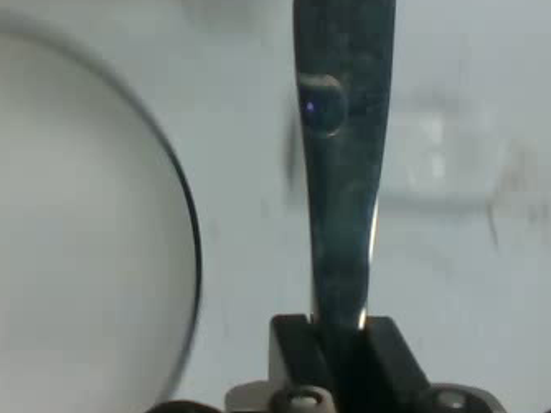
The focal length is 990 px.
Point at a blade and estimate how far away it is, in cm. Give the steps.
Pixel: (345, 43)
Opposite edges: (296, 59), (391, 63)
Size in the image = sqrt((391 - 296)**2 + (63 - 59)**2) = 95 px
True size ~ 1.6 cm
Depth = focal length * true size / size in the image = 990 * 1.6 / 95 = 16.7 cm
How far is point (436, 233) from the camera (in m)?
0.382
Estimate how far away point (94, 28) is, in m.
0.388
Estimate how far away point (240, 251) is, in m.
0.382
